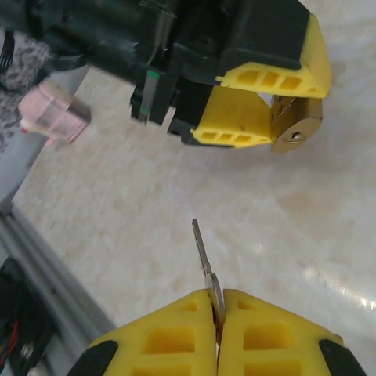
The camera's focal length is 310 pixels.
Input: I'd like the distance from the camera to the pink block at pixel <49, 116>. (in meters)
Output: About 0.490 m
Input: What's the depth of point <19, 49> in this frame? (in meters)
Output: About 0.627 m
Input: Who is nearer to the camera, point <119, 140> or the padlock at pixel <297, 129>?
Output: The padlock at pixel <297, 129>
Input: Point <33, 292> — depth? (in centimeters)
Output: About 40.3 cm
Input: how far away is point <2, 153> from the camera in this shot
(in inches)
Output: About 25.5 in
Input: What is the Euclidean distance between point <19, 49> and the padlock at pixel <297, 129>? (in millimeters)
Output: About 644 mm
